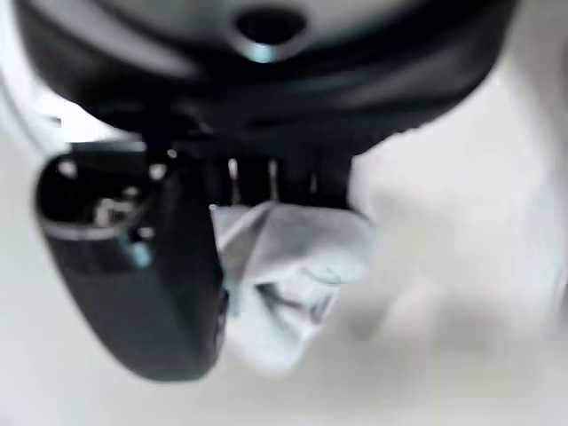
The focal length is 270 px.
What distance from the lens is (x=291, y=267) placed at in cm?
8.1

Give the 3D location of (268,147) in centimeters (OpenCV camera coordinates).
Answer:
(-0.4, -2.0, 7.1)

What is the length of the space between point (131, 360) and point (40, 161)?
0.33 meters

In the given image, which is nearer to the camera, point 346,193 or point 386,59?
point 386,59

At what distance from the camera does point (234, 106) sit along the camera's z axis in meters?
0.06

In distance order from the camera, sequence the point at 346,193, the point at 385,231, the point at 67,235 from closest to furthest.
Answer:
the point at 67,235 < the point at 346,193 < the point at 385,231

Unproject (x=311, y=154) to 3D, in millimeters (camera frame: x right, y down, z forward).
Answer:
(8, -19, 77)

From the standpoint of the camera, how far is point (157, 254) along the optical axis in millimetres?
48

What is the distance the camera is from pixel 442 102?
65 mm

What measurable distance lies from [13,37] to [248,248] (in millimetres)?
264

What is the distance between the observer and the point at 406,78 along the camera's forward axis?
0.189 feet

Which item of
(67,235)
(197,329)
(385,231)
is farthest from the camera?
(385,231)

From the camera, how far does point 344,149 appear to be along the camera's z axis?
75 millimetres

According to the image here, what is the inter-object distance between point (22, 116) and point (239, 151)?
0.959 ft

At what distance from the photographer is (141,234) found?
0.05 m

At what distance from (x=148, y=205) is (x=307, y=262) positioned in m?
0.05

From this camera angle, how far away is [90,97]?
5.6 centimetres

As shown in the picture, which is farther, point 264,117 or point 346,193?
point 346,193

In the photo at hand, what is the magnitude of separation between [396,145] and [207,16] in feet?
0.56

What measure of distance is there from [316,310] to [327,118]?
0.07 meters

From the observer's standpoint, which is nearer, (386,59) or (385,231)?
(386,59)

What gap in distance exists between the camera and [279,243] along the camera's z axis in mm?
83

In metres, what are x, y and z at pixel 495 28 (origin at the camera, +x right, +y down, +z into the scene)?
(0.052, -0.047, 0.065)
